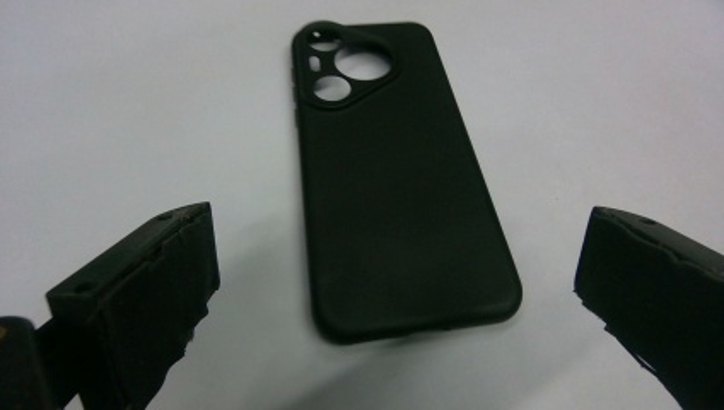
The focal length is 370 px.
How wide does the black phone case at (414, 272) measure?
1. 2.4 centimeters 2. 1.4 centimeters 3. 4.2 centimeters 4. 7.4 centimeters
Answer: 4.
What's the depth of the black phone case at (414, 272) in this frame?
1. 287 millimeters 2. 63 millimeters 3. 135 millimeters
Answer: 3.
